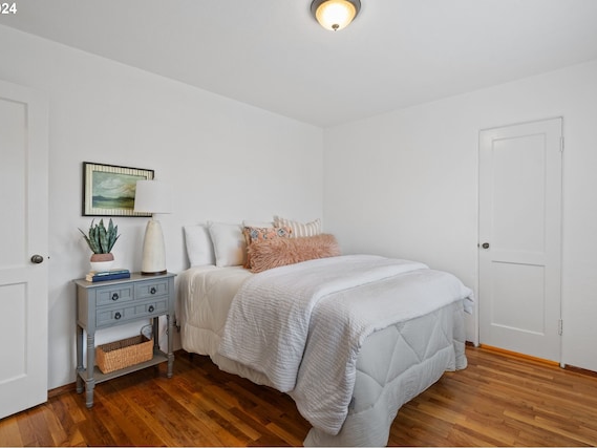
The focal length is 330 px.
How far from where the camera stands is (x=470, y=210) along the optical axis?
3.16 m

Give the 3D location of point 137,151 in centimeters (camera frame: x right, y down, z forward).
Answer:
(-130, -59, 272)

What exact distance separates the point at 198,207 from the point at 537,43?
2.94 m

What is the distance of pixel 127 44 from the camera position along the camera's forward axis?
2344 millimetres

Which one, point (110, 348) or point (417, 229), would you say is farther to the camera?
point (417, 229)

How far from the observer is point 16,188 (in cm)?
206

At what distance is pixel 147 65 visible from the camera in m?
2.66

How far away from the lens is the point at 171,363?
100.0 inches

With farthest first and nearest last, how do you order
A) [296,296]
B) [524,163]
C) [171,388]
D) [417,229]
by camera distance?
[417,229] → [524,163] → [171,388] → [296,296]

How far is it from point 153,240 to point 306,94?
1963mm

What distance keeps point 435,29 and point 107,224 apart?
8.77 ft

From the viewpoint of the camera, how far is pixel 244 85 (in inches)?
120

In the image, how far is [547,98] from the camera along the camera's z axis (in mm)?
2734

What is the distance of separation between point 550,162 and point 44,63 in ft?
12.7

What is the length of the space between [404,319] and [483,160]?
6.65 ft

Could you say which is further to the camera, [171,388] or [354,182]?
[354,182]

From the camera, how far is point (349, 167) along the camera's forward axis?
13.6ft

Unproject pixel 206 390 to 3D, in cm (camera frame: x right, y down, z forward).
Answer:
(-64, 116, 232)

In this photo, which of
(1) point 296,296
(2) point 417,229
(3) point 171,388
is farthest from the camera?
(2) point 417,229

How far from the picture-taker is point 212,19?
2.04m

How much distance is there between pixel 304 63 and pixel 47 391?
2.93 meters

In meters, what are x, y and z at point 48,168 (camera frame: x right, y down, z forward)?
(-1.66, -0.37, 2.25)
